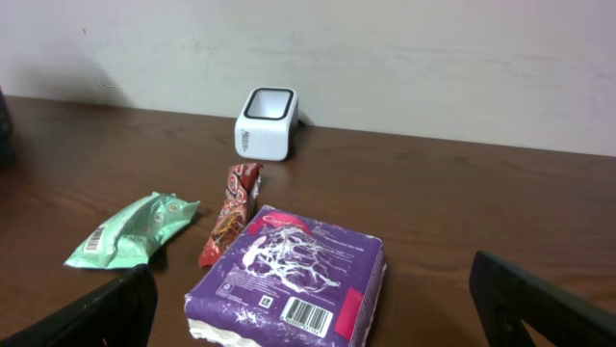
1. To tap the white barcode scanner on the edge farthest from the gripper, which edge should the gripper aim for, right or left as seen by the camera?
left
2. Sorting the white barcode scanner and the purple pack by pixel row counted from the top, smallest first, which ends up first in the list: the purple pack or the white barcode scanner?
the white barcode scanner
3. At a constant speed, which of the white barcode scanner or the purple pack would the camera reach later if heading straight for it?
the white barcode scanner
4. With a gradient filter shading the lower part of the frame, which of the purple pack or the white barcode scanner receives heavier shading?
the purple pack
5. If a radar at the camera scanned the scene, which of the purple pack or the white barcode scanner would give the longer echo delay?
the white barcode scanner
